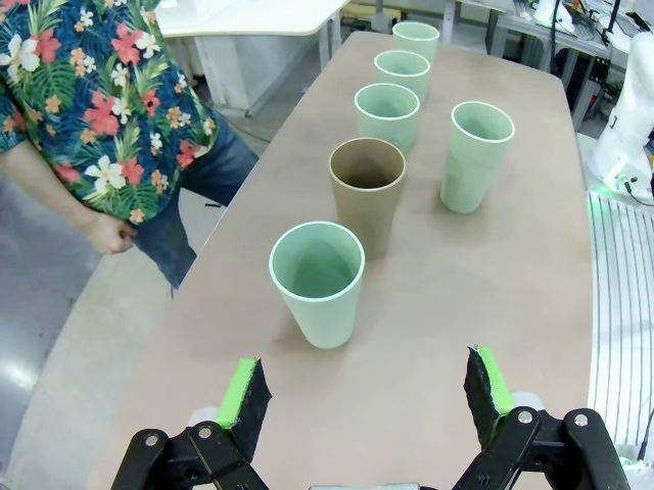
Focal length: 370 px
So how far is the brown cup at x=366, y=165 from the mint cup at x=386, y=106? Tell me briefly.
Around 131mm, point to point.
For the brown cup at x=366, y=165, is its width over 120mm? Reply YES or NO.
NO
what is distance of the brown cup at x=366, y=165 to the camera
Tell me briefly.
Maybe 463mm.
